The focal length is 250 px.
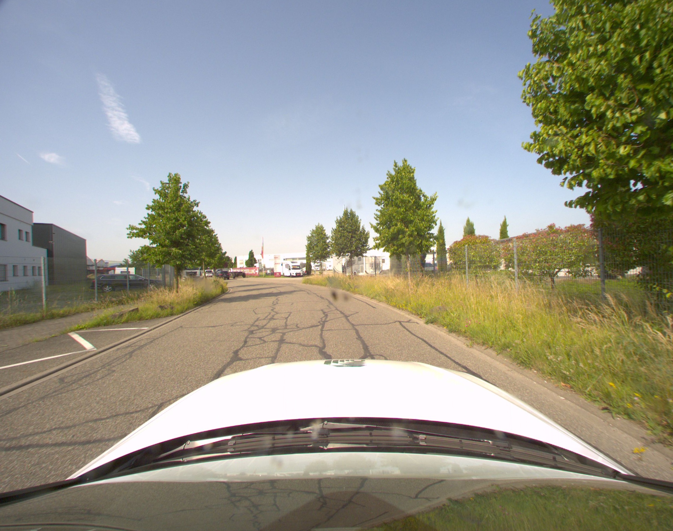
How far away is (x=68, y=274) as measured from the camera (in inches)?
383

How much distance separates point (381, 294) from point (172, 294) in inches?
353

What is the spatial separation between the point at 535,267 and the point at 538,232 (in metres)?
1.32

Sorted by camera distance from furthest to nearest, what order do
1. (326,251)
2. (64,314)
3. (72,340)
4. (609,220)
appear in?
(326,251)
(64,314)
(72,340)
(609,220)

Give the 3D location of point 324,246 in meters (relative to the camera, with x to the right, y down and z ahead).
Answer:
(-1.57, -1.65, 24.33)

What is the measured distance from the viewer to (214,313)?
8.87 m

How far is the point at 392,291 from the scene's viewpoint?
386 inches

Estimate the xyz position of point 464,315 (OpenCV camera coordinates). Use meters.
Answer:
(2.76, 1.13, 5.62)

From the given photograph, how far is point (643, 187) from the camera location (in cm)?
255

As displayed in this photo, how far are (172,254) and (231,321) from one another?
5.95 metres

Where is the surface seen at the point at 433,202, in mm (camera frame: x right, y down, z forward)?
(3862, -2535, 10496)

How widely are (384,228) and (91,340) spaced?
9317 millimetres

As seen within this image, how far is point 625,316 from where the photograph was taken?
368 centimetres

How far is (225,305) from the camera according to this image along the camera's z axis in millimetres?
10891

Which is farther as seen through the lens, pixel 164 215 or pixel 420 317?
pixel 164 215

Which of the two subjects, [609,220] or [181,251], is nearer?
[609,220]

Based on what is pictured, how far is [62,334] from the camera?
628 centimetres

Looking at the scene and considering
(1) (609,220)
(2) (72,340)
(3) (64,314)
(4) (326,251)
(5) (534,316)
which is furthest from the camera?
(4) (326,251)

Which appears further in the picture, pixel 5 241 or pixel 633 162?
pixel 5 241

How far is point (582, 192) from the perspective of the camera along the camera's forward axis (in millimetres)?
3125

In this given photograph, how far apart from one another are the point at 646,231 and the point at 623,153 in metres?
4.35

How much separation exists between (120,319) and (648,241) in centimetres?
1349

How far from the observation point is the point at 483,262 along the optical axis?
10.9 meters
